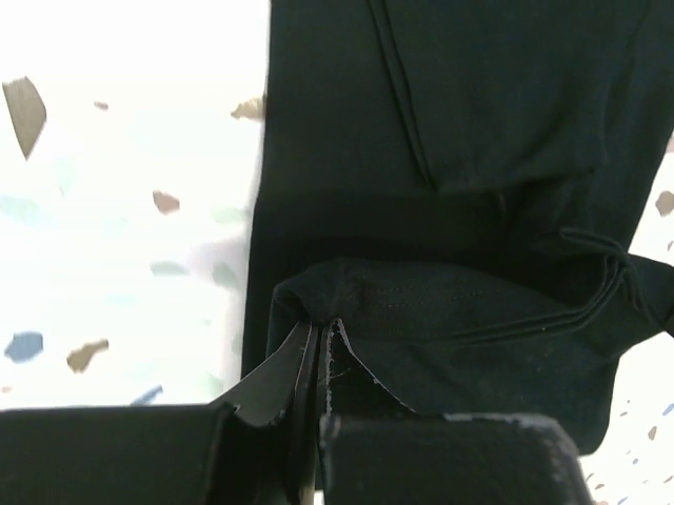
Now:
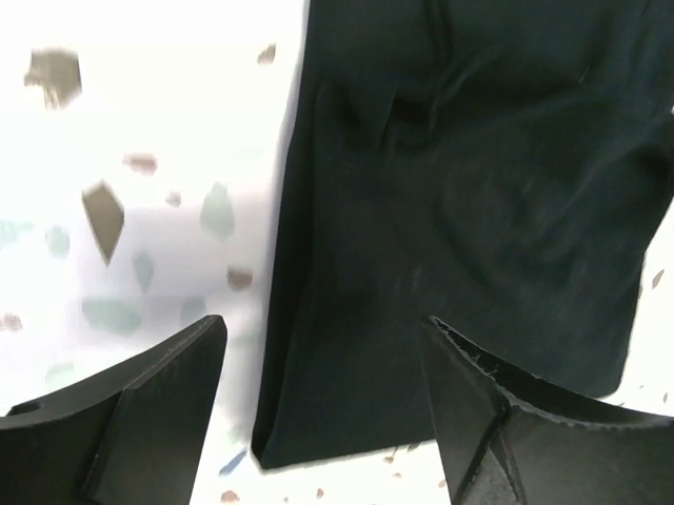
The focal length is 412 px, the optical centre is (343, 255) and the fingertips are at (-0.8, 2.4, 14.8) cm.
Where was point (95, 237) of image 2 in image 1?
[15, 126]
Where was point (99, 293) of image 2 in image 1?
[14, 185]
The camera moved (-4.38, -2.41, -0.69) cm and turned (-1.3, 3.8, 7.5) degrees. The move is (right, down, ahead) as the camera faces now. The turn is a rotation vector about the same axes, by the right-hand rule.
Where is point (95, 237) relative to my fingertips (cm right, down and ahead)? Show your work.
Match in image 1: (15, 126)
Lens distortion: small
Corrected for the turn = (15, 126) rotated by (1.3, -3.8, -7.5) degrees = (-51, 156)
Disparity in x = -51 - 95 = -146 px
Pixels from centre = -51 - 343 = -394 px
Depth = (focal length * move right - pixels from centre * move ahead) / disparity = (412 * (-4.38) - (-394) * (-0.69)) / (-146) = (-1804.56 - 271.86) / (-146) = -2076.42 / (-146) = 14.2 cm
Right of the camera ≈ -8.7 cm
Down from the camera ≈ -0.7 cm
From the fingertips = (right, down, depth) - fingertips = (-8.7, -0.7, 14.2) - (-0.8, 2.4, 14.8) = (-7.9, -3.1, -0.6) cm
Between the fingers? no
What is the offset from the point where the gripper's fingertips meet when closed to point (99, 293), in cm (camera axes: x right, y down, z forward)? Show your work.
Match in image 1: (14, 185)
Lens distortion: small
Corrected for the turn = (14, 185) rotated by (1.3, -3.8, -7.5) degrees = (-42, 219)
Disparity in x = -42 - 99 = -141 px
Pixels from centre = -42 - 343 = -385 px
Depth = (focal length * move right - pixels from centre * move ahead) / disparity = (412 * (-4.38) - (-385) * (-0.69)) / (-141) = (-1804.56 - 265.65) / (-141) = -2070.21 / (-141) = 14.7 cm
Right of the camera = (x - centre x) * depth / focal length = (99 - 343) * 14.7 / 412 = -8.7 cm
Down from the camera = (y - centre y) * depth / focal length = (293 - 255) * 14.7 / 412 = 1.4 cm
From the fingertips = (right, down, depth) - fingertips = (-8.7, 1.4, 14.7) - (-0.8, 2.4, 14.8) = (-7.9, -1.0, -0.1) cm
Between the fingers? no
